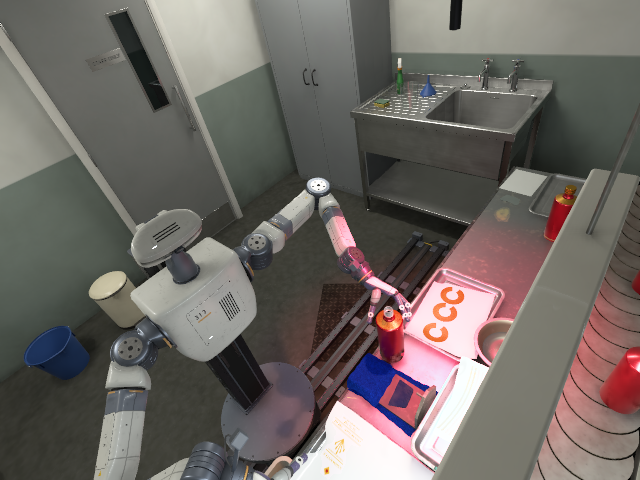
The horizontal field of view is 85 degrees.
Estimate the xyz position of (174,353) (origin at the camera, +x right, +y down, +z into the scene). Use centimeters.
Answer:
(-95.7, 74.7, 228.9)

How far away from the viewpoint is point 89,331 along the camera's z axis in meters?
2.577

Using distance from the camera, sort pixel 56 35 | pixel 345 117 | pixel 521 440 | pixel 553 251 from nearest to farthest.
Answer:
pixel 521 440, pixel 553 251, pixel 56 35, pixel 345 117

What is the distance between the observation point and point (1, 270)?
2.172 meters

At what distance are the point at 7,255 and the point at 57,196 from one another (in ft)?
1.507

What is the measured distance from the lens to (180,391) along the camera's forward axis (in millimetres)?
2074

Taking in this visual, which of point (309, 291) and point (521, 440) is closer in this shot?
point (521, 440)

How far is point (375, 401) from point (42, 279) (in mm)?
2433

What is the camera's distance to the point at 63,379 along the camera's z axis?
7.479 feet

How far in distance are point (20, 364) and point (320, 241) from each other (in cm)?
230.1

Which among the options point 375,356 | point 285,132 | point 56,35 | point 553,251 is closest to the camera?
point 553,251

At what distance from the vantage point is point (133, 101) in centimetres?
232.6

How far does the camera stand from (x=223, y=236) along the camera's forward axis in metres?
3.157

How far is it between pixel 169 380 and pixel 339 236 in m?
1.645

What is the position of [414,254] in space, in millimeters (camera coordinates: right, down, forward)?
(695, 107, 2560)

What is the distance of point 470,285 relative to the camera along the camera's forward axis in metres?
1.337

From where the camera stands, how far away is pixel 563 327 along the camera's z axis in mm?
418

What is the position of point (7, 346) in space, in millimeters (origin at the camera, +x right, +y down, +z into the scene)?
(-2093, 713, 2330)

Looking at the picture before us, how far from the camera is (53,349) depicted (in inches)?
92.15

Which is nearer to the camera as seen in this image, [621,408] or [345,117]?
[621,408]

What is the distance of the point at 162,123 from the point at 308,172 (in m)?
1.443

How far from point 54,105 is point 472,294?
244.1 centimetres
